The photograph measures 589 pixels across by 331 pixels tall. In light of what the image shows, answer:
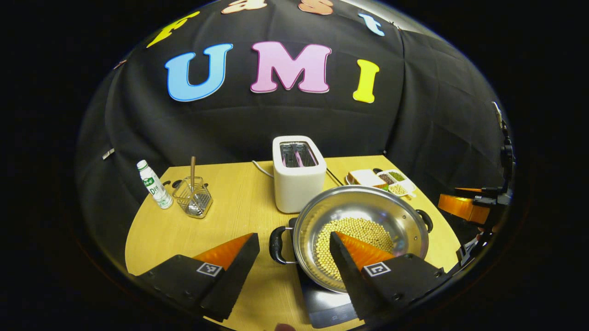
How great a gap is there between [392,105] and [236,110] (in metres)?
0.87

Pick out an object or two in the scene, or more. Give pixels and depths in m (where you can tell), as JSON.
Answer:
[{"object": "black induction cooktop", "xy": [324, 303]}, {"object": "small bottle", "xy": [154, 184]}, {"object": "steel pot", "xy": [395, 216], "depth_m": 0.259}, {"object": "utensil", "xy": [194, 197], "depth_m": 0.330}, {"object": "white toaster", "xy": [298, 172], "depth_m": 0.307}]

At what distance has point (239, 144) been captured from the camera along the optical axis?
2.203 ft

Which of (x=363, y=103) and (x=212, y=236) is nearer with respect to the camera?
(x=212, y=236)

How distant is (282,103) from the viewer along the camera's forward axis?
1.963 feet

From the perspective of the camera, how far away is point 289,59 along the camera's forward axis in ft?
1.53

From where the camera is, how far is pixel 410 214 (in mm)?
231

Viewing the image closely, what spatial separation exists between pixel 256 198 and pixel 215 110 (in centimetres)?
47.1

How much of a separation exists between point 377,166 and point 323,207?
45.2 centimetres

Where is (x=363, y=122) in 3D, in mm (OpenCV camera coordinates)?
(367, -295, 737)

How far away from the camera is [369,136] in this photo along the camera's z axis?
0.81 m

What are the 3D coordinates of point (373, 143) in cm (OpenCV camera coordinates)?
(48.4, -18.5, 85.2)

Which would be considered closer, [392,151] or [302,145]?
[302,145]

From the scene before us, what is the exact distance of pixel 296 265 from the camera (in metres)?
0.25

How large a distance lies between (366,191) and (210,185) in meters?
0.50

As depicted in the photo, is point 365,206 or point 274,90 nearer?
point 365,206

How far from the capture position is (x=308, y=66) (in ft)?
1.65

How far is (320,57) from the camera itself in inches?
18.69
